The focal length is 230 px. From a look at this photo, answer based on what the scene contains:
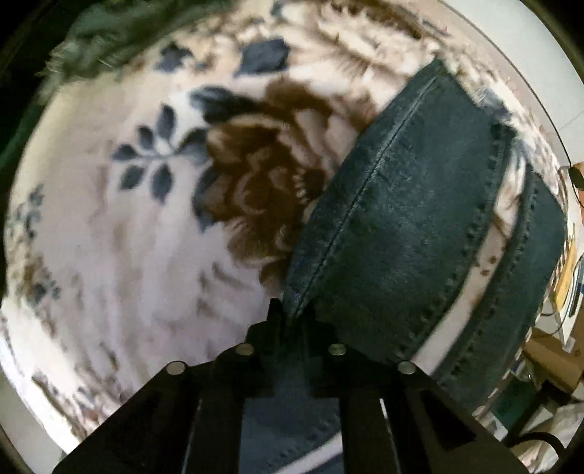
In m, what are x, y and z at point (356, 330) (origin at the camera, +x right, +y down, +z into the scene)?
(0.035, 0.045, 0.110)

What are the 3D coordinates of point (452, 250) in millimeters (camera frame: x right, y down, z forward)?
(92, 3, 104)

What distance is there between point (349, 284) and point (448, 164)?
87 mm

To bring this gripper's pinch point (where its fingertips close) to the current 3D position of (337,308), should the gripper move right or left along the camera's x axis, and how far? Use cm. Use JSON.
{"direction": "right", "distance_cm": 2.3}

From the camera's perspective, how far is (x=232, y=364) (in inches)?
2.75

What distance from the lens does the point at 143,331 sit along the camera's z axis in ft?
0.401

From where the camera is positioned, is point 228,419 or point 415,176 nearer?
point 228,419

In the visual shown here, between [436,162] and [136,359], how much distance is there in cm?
23.7

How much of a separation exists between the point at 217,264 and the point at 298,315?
5.5cm

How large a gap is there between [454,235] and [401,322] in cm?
5.9

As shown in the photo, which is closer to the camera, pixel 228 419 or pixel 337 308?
pixel 228 419

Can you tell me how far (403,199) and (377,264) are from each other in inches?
1.39

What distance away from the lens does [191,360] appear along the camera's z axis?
12.4cm

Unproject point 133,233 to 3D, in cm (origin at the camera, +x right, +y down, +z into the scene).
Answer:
(-10.2, -0.8, 11.8)

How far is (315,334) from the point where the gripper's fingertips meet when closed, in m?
0.039

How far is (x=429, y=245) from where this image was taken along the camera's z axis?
10.3 centimetres

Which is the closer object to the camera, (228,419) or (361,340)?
(228,419)

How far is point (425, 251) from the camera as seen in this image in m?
0.104

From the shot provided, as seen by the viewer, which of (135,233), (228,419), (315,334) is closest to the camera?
(228,419)

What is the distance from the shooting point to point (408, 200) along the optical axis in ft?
0.329

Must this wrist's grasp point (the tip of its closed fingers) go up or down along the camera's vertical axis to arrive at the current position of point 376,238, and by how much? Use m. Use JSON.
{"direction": "up", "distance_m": 0.040}

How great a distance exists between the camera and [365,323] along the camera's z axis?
110 mm

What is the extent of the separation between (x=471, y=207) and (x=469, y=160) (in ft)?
0.092

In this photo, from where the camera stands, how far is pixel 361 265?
0.106 metres

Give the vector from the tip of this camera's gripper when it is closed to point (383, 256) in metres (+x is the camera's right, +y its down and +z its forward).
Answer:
(0.045, -0.031, -0.024)

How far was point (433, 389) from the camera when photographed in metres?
0.051

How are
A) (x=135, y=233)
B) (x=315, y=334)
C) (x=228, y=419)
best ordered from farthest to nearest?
1. (x=135, y=233)
2. (x=315, y=334)
3. (x=228, y=419)
